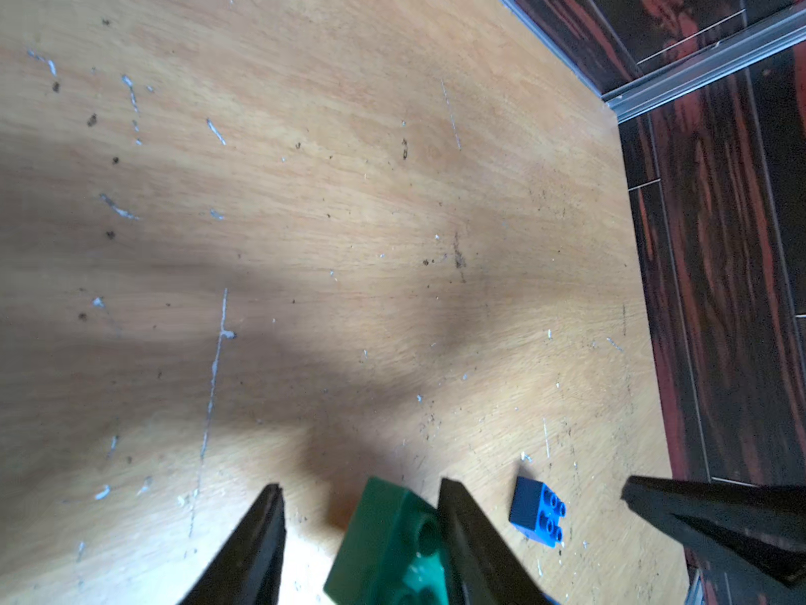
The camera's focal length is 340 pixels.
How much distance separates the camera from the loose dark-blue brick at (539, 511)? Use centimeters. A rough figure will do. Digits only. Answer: 24
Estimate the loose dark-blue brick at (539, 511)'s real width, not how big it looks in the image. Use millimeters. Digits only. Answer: 41
